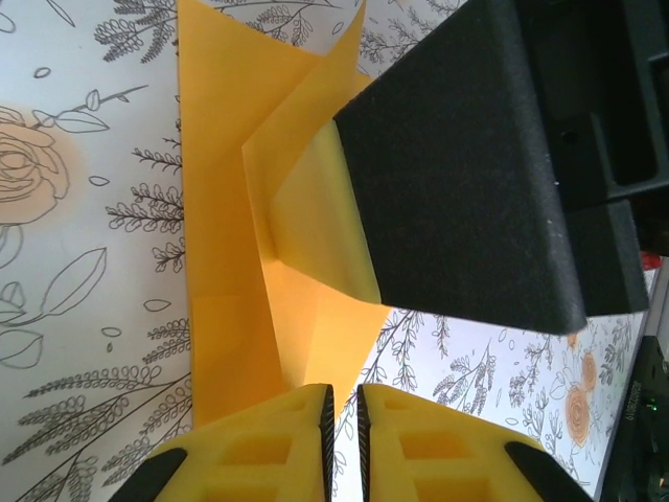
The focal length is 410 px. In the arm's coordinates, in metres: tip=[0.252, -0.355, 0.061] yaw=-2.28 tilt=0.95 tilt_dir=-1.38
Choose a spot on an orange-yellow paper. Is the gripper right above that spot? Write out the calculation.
Orange-yellow paper: at (273, 329)
Spot straight below the gripper: (249, 388)
Gap right in the picture: about 0.008 m
Gap up in the picture: about 0.019 m
Picture right, in the arm's axes = (cos(yaw), sin(yaw)) = (cos(-2.28), sin(-2.28)) = (-0.651, -0.759)
Picture up, in the arm's axes = (-sin(yaw), cos(yaw)) = (0.759, -0.651)
Move = gap right * picture right + gap up * picture up = 0.008 * (-0.651, -0.759) + 0.019 * (0.759, -0.651) = (0.009, -0.018) m
Goal = tip + move = (0.252, -0.355) + (0.009, -0.018) = (0.261, -0.373) m
Distance to move = sqrt(0.009^2 + (-0.018)^2) = 0.02012 m
Lined up (within 0.02 m)? 0.02012 >= 0.02, so no
